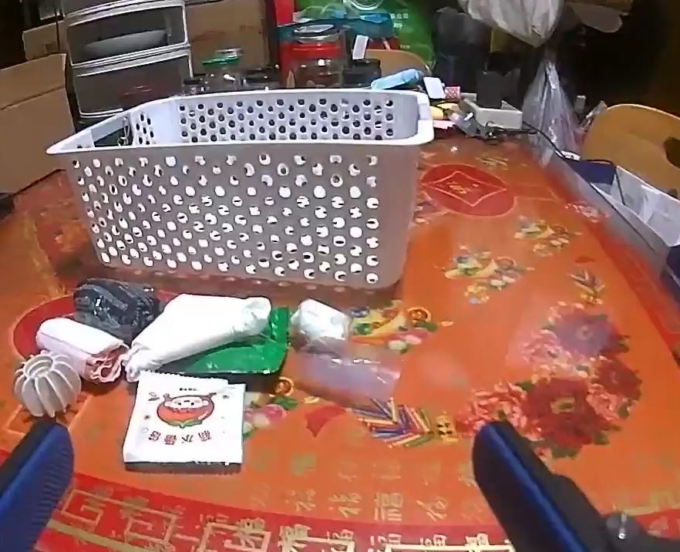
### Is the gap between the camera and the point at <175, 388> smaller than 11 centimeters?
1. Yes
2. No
2

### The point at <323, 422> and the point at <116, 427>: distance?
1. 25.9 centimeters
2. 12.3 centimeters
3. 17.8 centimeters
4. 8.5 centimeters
2

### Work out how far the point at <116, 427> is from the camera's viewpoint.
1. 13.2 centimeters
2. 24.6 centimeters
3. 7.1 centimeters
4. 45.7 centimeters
2

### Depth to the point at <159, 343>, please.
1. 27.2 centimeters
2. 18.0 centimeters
1

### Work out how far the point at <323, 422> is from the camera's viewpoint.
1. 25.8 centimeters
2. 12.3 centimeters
1

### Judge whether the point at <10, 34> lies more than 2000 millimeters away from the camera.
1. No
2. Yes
1

